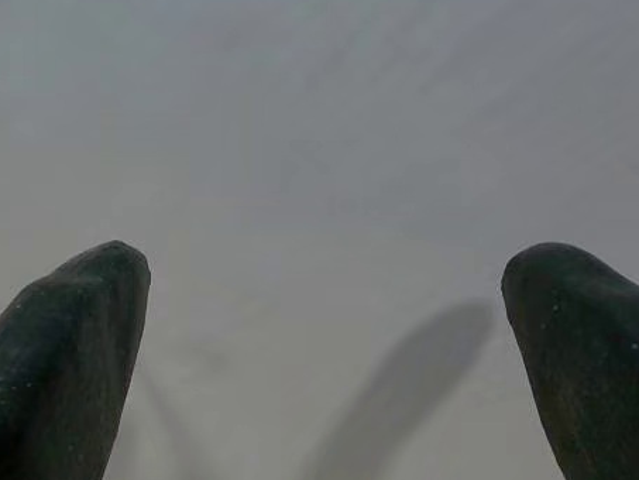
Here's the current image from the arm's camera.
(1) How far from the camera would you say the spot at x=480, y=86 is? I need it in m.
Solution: About 0.110 m.
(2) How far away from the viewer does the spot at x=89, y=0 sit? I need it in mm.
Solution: About 147 mm.
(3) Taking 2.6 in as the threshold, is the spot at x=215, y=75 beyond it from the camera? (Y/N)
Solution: Y.
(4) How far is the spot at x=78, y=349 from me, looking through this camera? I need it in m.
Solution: About 0.066 m.
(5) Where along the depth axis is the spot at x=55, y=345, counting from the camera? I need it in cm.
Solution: About 6.2 cm.
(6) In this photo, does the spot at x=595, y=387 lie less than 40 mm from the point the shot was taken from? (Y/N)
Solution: N.
